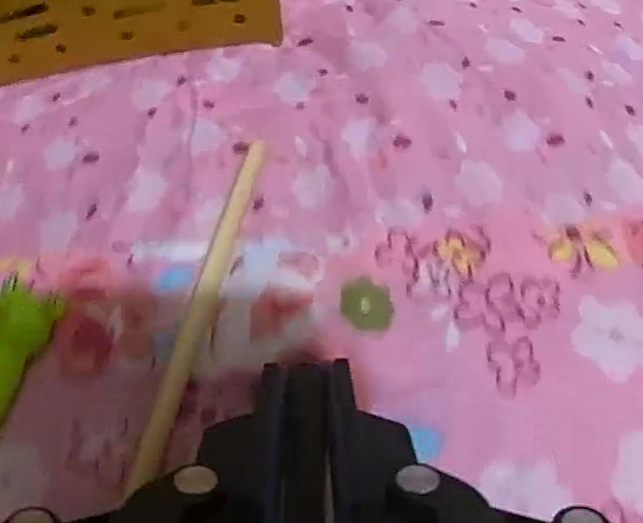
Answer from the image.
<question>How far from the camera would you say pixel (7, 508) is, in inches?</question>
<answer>4.3 in.</answer>
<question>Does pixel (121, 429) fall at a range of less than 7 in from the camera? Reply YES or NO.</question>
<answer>YES.</answer>
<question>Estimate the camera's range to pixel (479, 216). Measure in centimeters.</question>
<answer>15.1 cm.</answer>
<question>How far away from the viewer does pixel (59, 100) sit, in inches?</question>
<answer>7.2 in.</answer>
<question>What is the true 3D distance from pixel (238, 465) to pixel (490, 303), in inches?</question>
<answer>3.2 in.</answer>
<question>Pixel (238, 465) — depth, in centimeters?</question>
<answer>8.7 cm.</answer>
